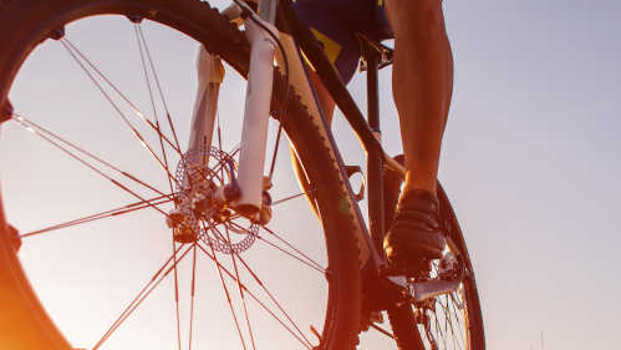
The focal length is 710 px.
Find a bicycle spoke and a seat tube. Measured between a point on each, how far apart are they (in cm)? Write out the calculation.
Bicycle spoke: pixel (178, 334), depth ≈ 98.7 cm
Seat tube: pixel (373, 157), depth ≈ 154.0 cm
Gap in the image plane ≈ 48.2 cm
Depth gap = 154.0 - 98.7 = 55.3 cm
Distance = √(gap in the image plane² + depth gap²) = √(48.2² + 55.3²) = 73.4 cm
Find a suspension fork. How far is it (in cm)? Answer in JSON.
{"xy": [256, 94], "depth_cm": 101.4}
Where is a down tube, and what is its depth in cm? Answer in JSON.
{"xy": [325, 131], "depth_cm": 120.8}
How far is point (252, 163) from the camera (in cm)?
97.3
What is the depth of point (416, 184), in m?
1.262
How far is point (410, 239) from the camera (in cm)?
121.1
